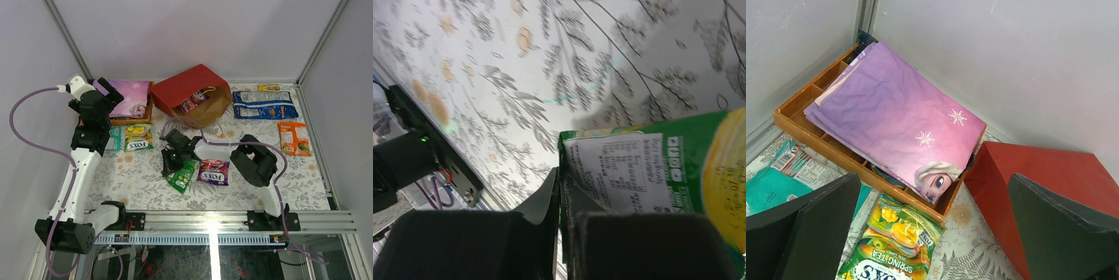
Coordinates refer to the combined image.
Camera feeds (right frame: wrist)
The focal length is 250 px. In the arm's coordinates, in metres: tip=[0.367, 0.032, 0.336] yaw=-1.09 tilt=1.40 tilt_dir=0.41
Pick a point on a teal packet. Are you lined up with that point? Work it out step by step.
Teal packet: pixel (768, 186)
Where the gripper would land if lowered vertically: (860, 246)
Offset right in the picture ≈ -0.148 m
Offset up in the picture ≈ 0.077 m
Picture right, in the arm's axes = (cos(yaw), sin(yaw)) = (cos(-1.09), sin(-1.09)) = (0.462, -0.887)
Picture up, in the arm's axes = (-sin(yaw), cos(yaw)) = (0.887, 0.462)
Move = offset right · picture right + offset up · picture up = -0.148 · (0.462, -0.887) + 0.077 · (0.887, 0.462) = (0.000, 0.167) m
New position = tip + move = (0.367, 0.032) + (0.000, 0.167) = (0.367, 0.199) m
Distance to move = √(0.000² + 0.167²) = 0.167 m
Lined up (within 0.02 m)? 0.167 ≥ 0.02, so no
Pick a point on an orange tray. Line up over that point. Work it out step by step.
Orange tray: pixel (797, 118)
Where the gripper would land if lowered vertically: (860, 246)
Offset right in the picture ≈ -0.141 m
Offset up in the picture ≈ 0.208 m
Picture right, in the arm's axes = (cos(yaw), sin(yaw)) = (cos(-1.09), sin(-1.09)) = (0.462, -0.887)
Picture up, in the arm's axes = (-sin(yaw), cos(yaw)) = (0.887, 0.462)
Move = offset right · picture right + offset up · picture up = -0.141 · (0.462, -0.887) + 0.208 · (0.887, 0.462) = (0.119, 0.221) m
New position = tip + move = (0.367, 0.032) + (0.119, 0.221) = (0.486, 0.253) m
Distance to move = √(0.119² + 0.221²) = 0.251 m
Already lined up (within 0.02 m)? 0.251 ≥ 0.02, so no
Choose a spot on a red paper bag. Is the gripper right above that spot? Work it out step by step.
Red paper bag: pixel (1066, 173)
Where the gripper would land if lowered vertically: (860, 246)
Offset right in the picture ≈ 0.362 m
Offset up in the picture ≈ 0.140 m
Picture right, in the arm's axes = (cos(yaw), sin(yaw)) = (cos(-1.09), sin(-1.09)) = (0.462, -0.887)
Picture up, in the arm's axes = (-sin(yaw), cos(yaw)) = (0.887, 0.462)
Move = offset right · picture right + offset up · picture up = 0.362 · (0.462, -0.887) + 0.140 · (0.887, 0.462) = (0.291, -0.256) m
New position = tip + move = (0.367, 0.032) + (0.291, -0.256) = (0.658, -0.224) m
Distance to move = √(0.291² + (-0.256)²) = 0.388 m
Lined up (within 0.02 m)? 0.388 ≥ 0.02, so no
